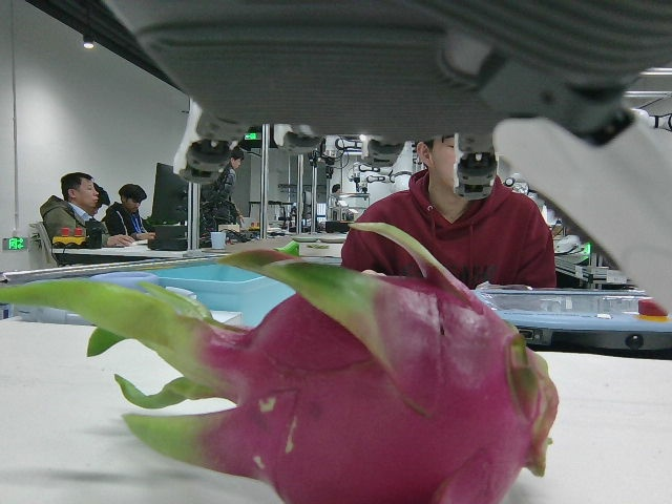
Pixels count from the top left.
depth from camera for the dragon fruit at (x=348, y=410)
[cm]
Approx. 15.4 cm.
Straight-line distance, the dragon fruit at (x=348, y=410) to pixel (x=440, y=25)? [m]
Approx. 0.119 m.
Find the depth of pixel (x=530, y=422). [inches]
Approx. 6.6 in.
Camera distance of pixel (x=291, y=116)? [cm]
Approx. 9.4 cm.
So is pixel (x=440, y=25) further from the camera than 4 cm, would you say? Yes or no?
Yes.
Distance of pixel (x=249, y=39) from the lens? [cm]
Approx. 7.5 cm.
